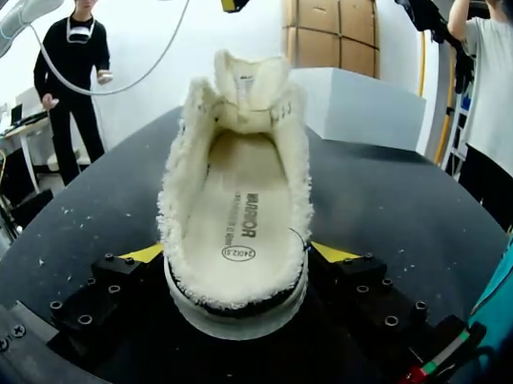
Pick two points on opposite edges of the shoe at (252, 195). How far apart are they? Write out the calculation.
True size ≈ 7.4 cm
Opposite edges: (158, 195), (309, 195)
Size in pixels = 309 - 158 = 151 px
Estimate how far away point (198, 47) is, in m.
1.287
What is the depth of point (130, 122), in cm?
154.9
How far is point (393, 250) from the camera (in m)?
0.120
